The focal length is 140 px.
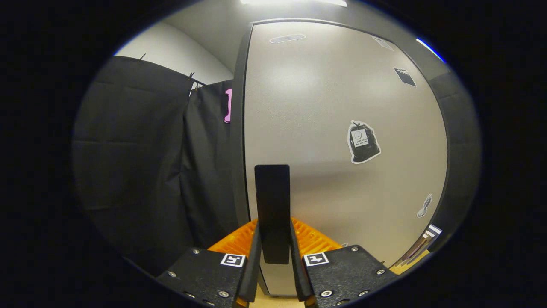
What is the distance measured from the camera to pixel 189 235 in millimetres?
618

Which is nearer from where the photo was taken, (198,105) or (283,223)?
(283,223)

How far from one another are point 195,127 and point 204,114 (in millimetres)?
116

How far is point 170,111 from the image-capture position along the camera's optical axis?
2.176 feet

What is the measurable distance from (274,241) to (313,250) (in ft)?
0.192

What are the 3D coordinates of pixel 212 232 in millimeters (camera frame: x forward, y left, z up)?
(686, 398, -519)

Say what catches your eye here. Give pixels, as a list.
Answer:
- ceiling light (295, 2)
- pale grey cabinet door (333, 128)
- pale wall (171, 49)
- black bag (363, 141)

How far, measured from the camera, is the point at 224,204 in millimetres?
736

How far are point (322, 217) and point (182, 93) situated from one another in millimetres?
1149

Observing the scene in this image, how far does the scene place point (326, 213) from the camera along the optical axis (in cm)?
13.4

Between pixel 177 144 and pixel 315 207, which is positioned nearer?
pixel 315 207

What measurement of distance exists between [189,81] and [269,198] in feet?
4.029

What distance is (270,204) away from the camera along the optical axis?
121mm

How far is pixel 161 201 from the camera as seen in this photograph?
0.535 meters

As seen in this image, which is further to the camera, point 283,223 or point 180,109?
point 180,109

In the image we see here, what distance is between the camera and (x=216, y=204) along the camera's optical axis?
72.7cm

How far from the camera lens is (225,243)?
0.273 ft

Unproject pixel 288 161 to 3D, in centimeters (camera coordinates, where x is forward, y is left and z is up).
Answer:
(13.6, -1.1, -0.3)
